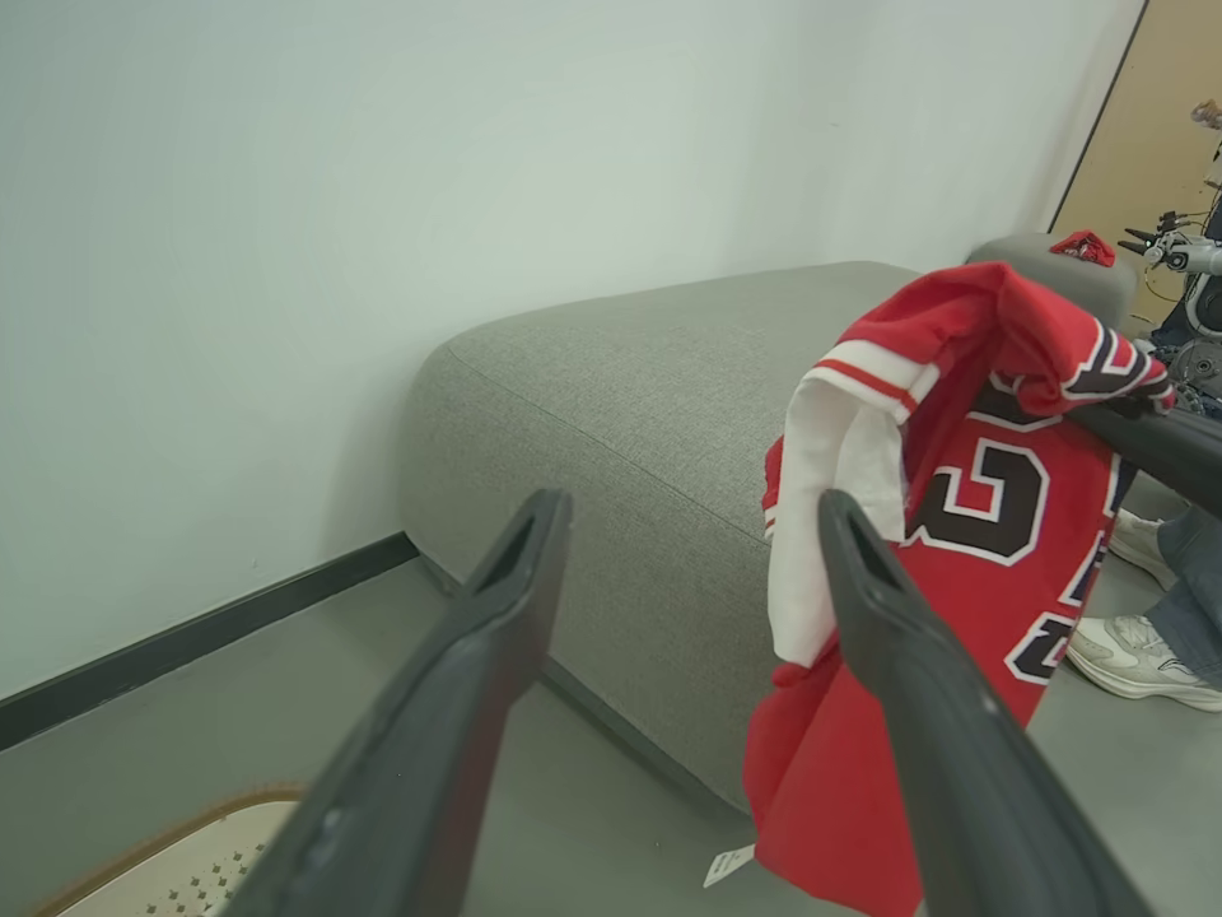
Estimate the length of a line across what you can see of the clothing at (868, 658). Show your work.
Actual span: about 20.8 cm
Endpoints: (775, 873), (1034, 282)
Span in pixels = sqrt((1034 - 775)^2 + (873 - 282)^2) = 645 px
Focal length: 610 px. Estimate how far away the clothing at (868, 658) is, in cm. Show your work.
Distance = focal length * actual span / span in pixels = 610 * 20.8 / 645 = 19.7 cm
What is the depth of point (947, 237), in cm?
184.2
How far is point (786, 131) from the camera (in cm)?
95.8
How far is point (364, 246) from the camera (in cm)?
54.9
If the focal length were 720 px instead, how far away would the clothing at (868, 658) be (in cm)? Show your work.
Distance = focal length * actual span / span in pixels = 720 * 20.8 / 645 = 23.2 cm
